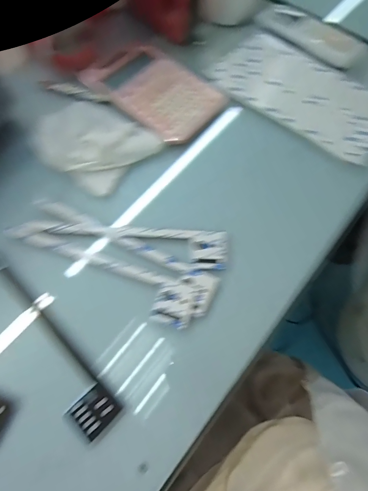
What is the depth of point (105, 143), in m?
0.373
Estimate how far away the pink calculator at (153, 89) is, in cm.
42.1
